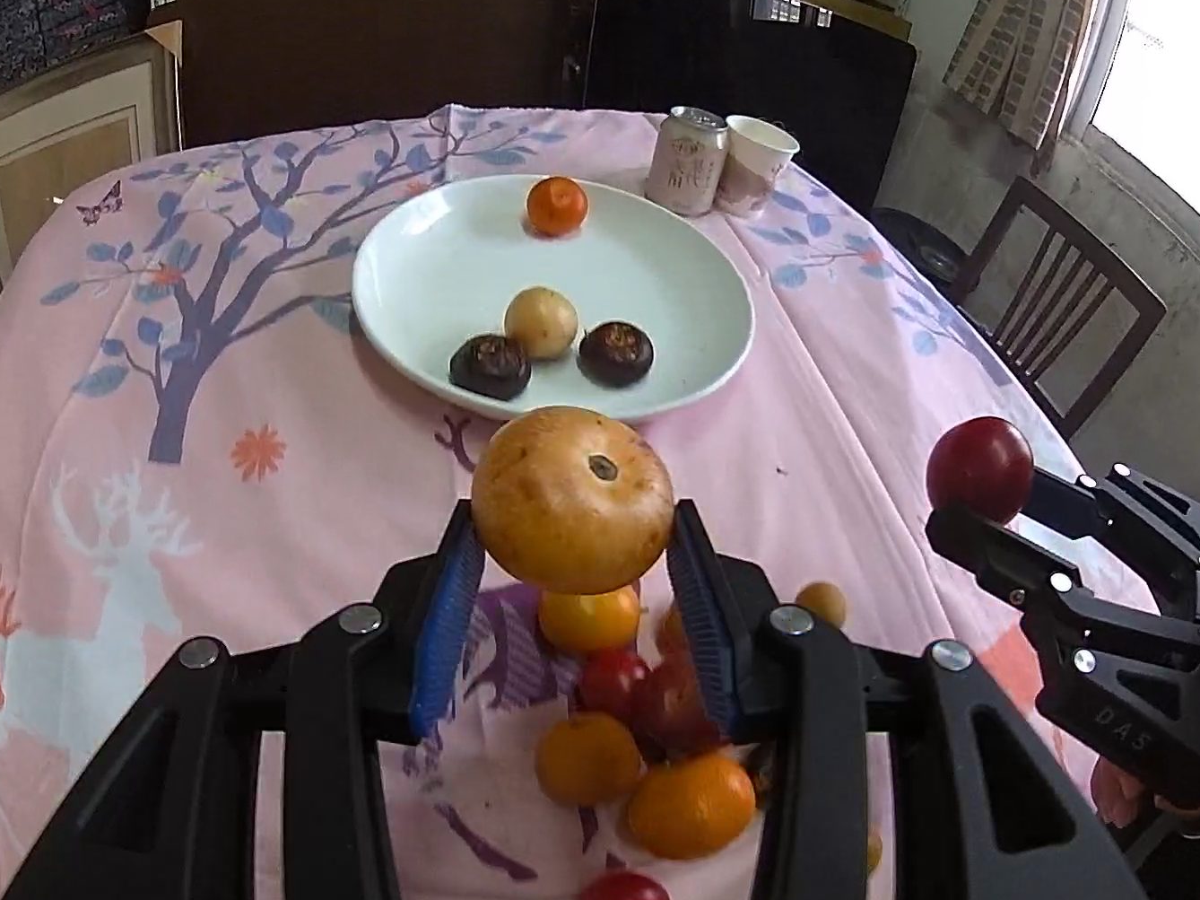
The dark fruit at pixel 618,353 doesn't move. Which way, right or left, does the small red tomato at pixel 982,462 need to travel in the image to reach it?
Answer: left
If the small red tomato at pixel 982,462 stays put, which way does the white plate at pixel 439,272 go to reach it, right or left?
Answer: right
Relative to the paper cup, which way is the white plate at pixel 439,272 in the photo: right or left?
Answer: left
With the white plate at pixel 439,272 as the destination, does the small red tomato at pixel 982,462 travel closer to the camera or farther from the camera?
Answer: farther
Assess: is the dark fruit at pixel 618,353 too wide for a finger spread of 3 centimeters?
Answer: Yes.
